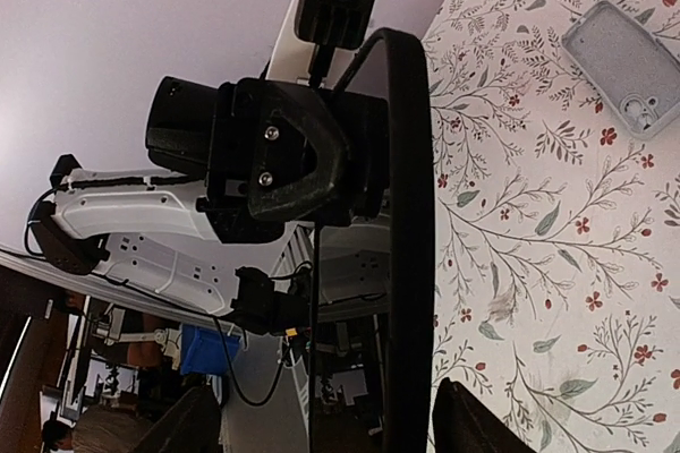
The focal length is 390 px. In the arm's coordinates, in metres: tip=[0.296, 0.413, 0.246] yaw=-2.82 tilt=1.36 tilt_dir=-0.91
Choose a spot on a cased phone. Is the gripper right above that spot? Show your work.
Cased phone: at (620, 57)
Where the gripper would land: (619, 402)
Gap right in the image ≈ 0.144 m
Gap up in the image ≈ 0.241 m
Image right, in the arm's axes = (cos(yaw), sin(yaw)) = (cos(-2.82), sin(-2.82)) = (-0.949, -0.316)
Image up, in the arm's axes = (-sin(yaw), cos(yaw)) = (0.316, -0.949)
Move = gap right · image right + gap up · image up = 0.144 · (-0.949, -0.316) + 0.241 · (0.316, -0.949) = (-0.060, -0.274) m
Target = tip + move = (0.296, 0.413) + (-0.060, -0.274) = (0.236, 0.139) m
Length of the move = √((-0.060)² + (-0.274)²) = 0.280 m
Lined up (within 0.02 m)? 0.280 ≥ 0.02, so no
